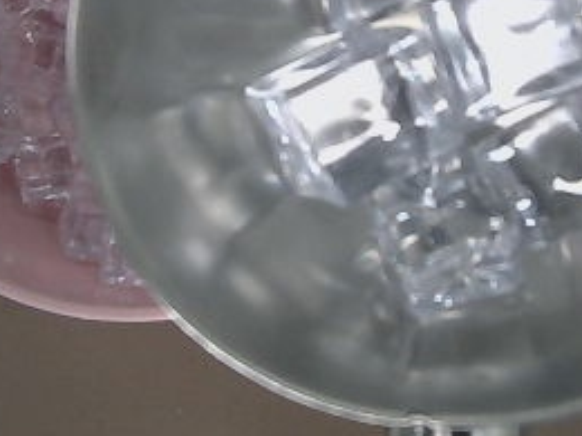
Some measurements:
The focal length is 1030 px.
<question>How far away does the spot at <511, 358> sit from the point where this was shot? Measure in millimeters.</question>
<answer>I'd say 126 millimeters.</answer>
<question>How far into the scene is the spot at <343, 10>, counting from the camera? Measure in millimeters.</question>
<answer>It's about 149 millimeters away.</answer>
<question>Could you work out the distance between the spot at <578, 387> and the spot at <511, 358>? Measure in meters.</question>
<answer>Straight line: 0.009 meters.</answer>
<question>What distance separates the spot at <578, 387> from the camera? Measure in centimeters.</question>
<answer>It's roughly 12.3 centimeters from the lens.</answer>
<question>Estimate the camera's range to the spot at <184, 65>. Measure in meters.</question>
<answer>0.145 meters.</answer>
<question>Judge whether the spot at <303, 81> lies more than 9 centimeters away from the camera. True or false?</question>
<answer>true</answer>
